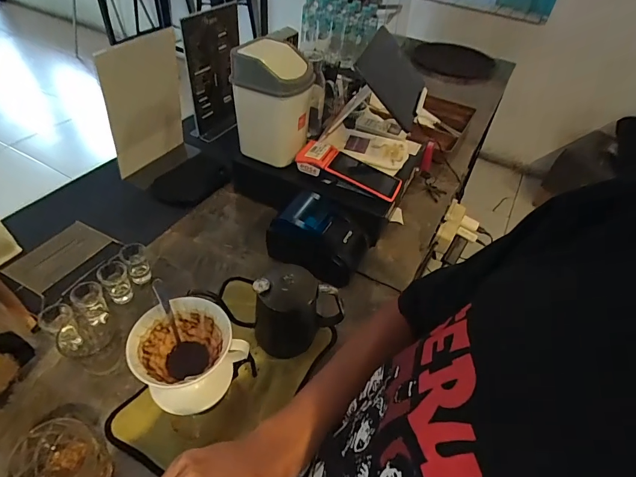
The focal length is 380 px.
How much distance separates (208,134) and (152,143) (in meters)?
0.18

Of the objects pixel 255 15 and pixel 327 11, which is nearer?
pixel 327 11

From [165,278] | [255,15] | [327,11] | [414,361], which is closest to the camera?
[414,361]

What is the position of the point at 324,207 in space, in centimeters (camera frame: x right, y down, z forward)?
(1.3, -6.3, 77.6)

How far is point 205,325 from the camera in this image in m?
0.49

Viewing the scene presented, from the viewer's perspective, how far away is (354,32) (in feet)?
4.58

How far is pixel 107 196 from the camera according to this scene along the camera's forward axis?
3.120 ft

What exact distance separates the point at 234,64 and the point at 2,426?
65.2cm

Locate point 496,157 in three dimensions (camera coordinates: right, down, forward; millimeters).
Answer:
(1217, -552, 2622)

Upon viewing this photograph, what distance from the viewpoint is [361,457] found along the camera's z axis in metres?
0.26

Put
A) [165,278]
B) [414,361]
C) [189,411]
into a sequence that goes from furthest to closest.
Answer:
[165,278], [189,411], [414,361]

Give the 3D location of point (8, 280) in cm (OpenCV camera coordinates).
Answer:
(-50.4, 6.8, 62.4)

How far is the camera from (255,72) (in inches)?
27.05

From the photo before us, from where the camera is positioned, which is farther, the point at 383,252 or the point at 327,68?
the point at 327,68

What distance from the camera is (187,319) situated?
0.49 meters

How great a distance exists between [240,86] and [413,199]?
0.49 metres

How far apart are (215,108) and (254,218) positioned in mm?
358

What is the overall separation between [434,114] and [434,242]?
53.6cm

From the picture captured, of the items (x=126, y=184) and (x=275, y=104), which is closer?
(x=275, y=104)

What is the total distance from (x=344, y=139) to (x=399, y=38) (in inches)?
50.32

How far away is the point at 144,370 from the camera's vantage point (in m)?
0.42

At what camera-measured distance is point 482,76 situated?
5.392 feet

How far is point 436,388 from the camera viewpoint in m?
0.22
